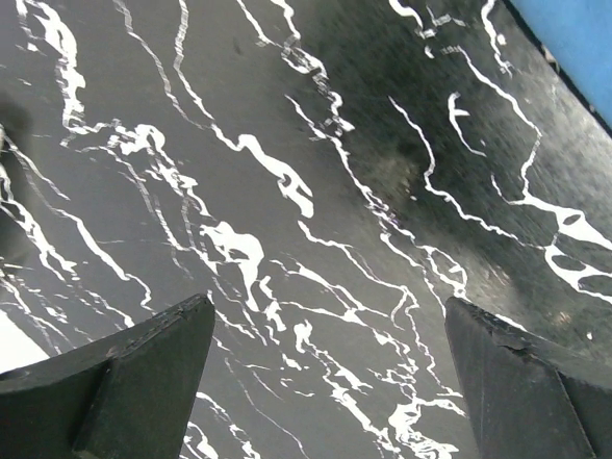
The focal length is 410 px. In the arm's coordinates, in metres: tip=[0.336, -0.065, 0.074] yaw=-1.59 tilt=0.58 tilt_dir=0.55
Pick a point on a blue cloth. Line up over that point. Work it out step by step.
Blue cloth: pixel (607, 42)
Where the gripper would land: (372, 249)
Offset right in the picture ~ 0.081 m
Offset up in the picture ~ 0.091 m
Picture right, in the arm's axes = (cos(yaw), sin(yaw)) = (cos(-1.59), sin(-1.59)) = (-0.019, -1.000)
Picture up, in the arm's axes = (-sin(yaw), cos(yaw)) = (1.000, -0.019)
Move = offset right * picture right + offset up * picture up = 0.081 * (-0.019, -1.000) + 0.091 * (1.000, -0.019) = (0.089, -0.083) m
Goal = tip + move = (0.336, -0.065) + (0.089, -0.083) = (0.425, -0.148) m
Length of the move = sqrt(0.089**2 + (-0.083)**2) = 0.122 m
Lined up before the move (within 0.02 m)? 0.122 >= 0.02, so no
